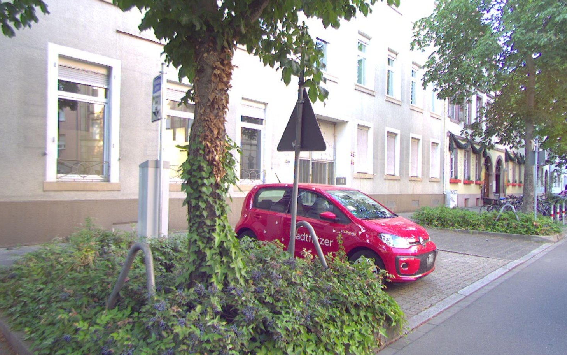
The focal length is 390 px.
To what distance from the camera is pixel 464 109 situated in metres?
24.4

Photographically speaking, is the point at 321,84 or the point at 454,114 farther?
the point at 454,114

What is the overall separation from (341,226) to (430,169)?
653 inches

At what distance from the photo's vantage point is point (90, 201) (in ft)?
26.5

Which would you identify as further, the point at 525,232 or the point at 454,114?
the point at 454,114

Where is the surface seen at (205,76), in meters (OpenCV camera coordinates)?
(-0.66, -0.82, 3.26)

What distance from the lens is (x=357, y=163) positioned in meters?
15.6

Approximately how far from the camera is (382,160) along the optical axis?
17064 mm

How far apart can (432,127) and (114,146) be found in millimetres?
17354

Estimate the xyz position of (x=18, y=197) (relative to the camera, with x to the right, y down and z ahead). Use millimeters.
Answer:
(-4981, 352, 7184)

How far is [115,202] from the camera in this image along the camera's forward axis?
843 cm

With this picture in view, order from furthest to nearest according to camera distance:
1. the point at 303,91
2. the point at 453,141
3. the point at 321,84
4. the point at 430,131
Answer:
1. the point at 453,141
2. the point at 430,131
3. the point at 303,91
4. the point at 321,84

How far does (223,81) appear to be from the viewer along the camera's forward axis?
10.8ft

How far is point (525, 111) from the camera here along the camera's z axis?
15.4 meters

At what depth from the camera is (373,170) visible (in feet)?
54.1

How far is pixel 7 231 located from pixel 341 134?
11.5 meters

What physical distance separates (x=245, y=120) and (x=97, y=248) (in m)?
9.40

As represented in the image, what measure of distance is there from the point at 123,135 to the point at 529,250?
990 cm

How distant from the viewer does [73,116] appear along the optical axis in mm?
16023

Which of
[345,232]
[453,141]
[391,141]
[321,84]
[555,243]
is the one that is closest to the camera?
[321,84]

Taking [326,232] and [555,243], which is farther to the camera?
[555,243]

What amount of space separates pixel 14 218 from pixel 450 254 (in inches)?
347

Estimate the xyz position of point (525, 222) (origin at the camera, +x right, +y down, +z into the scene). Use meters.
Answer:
(7.34, 1.31, 11.78)
